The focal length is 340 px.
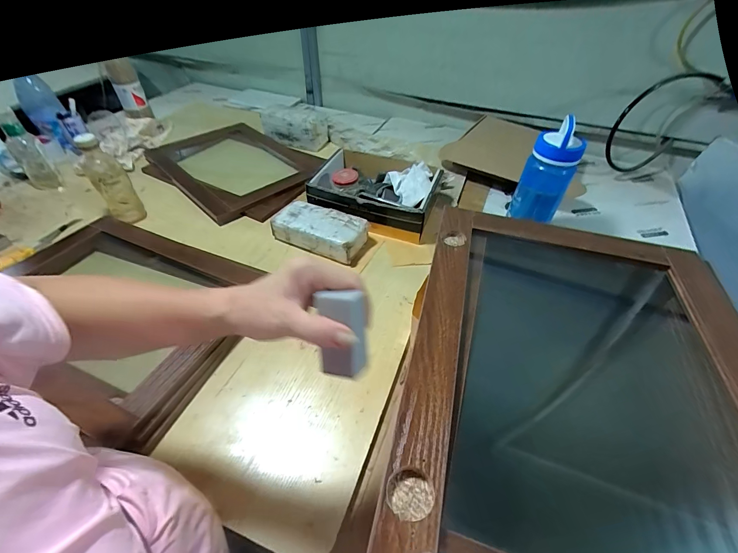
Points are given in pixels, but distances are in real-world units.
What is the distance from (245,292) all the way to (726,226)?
145.7 centimetres

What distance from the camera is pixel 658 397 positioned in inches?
62.54

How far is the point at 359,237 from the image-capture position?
0.751m

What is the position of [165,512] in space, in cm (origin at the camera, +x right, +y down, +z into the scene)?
(-19.0, 22.0, 31.4)

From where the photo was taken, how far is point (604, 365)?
1.742 metres

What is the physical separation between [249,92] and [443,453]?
1.533 m

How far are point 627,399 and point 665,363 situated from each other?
30.1 cm

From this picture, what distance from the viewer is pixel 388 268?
0.762 meters

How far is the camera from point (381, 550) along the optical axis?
226 millimetres

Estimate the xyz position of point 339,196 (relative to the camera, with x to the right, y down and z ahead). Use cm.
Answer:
(-7.1, -19.2, 80.7)

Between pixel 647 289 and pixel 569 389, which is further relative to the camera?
pixel 569 389

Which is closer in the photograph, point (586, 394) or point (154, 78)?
point (154, 78)

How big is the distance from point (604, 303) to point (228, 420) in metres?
1.618

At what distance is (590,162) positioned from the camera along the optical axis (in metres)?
1.135

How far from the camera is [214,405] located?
0.525m

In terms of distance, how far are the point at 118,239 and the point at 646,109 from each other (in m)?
1.476

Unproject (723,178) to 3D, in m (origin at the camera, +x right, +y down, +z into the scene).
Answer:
(1.040, -0.289, 0.990)

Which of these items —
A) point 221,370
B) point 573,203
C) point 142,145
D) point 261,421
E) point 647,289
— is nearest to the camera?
point 261,421

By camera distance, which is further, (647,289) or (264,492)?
(647,289)

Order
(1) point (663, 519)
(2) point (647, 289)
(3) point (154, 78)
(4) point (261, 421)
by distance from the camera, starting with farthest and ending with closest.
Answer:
1. (1) point (663, 519)
2. (3) point (154, 78)
3. (2) point (647, 289)
4. (4) point (261, 421)

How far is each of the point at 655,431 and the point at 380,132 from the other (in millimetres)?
1934

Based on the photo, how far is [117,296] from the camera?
12.32 inches

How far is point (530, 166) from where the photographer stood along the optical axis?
738 millimetres
